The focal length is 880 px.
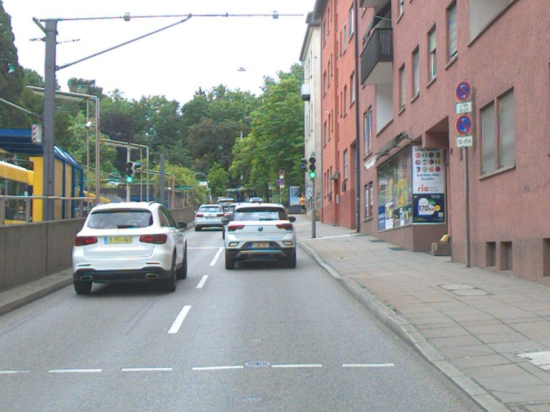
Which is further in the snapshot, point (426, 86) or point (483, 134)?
point (426, 86)

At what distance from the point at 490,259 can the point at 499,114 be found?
2.74m

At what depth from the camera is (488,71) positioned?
17234mm

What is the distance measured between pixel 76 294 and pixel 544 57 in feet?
28.9

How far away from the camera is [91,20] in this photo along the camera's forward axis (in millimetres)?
20488

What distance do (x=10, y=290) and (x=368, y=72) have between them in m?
17.7

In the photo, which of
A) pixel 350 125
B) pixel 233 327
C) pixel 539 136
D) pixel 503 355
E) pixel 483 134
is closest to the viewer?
pixel 503 355

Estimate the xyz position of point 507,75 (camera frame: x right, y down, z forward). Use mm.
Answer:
(4210, -2254, 15954)

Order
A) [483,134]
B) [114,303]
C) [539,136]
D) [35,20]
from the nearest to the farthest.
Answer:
[539,136], [114,303], [483,134], [35,20]

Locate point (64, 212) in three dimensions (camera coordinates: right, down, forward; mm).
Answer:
(-5156, 153, 21809)

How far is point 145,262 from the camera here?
1525cm

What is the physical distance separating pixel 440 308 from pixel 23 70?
2788 inches

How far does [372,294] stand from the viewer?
559 inches

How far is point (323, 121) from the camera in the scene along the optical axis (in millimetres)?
54445

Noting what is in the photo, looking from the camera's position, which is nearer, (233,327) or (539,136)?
(233,327)

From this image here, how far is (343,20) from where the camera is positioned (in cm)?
4292

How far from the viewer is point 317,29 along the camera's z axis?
6069 centimetres

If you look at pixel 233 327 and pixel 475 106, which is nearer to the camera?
pixel 233 327

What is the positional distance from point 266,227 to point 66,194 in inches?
200

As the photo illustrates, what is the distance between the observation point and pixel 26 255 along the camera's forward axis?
1673 cm

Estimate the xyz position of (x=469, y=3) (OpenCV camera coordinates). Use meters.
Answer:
(4.16, -4.15, 18.84)

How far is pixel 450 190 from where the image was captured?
23190 mm

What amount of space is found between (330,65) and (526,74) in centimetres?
3635
